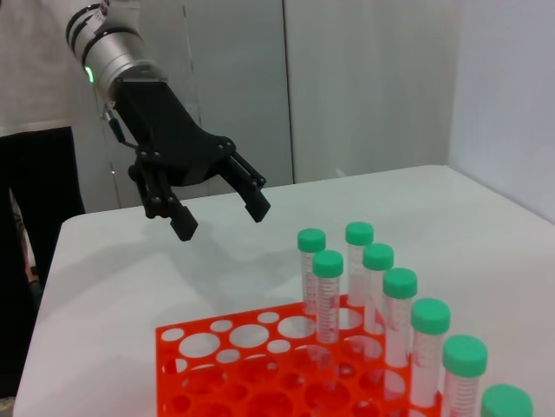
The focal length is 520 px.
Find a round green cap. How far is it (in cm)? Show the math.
Position in the image: (465, 352)
Edges: (443, 356), (486, 356)
Apparent size = 486 − 443 = 43 px
Real size ≈ 2.0 cm
Distance from the camera = focal length × real size ÷ apparent size = 520 × 2.0 ÷ 43 = 24.2 cm
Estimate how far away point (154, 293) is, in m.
0.559
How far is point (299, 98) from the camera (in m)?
1.833
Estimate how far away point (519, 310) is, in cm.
51.9
